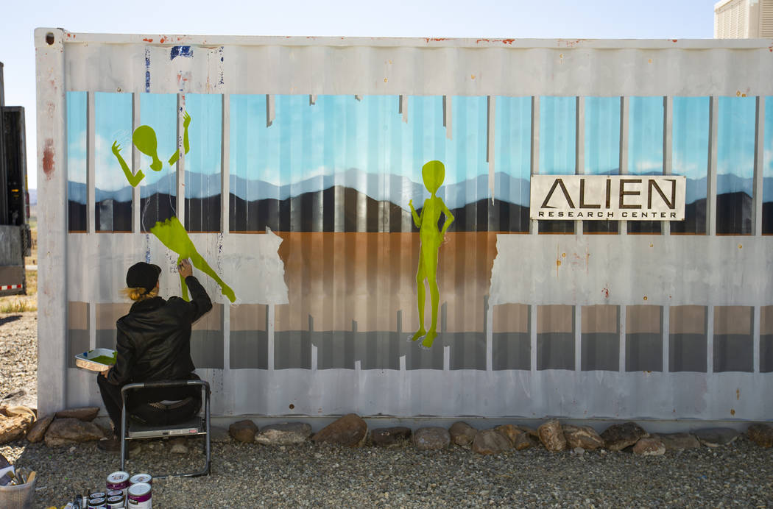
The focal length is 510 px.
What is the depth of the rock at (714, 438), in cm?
427.7
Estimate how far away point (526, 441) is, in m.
4.156
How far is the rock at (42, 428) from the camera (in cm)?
415.2
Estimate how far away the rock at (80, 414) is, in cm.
429.3
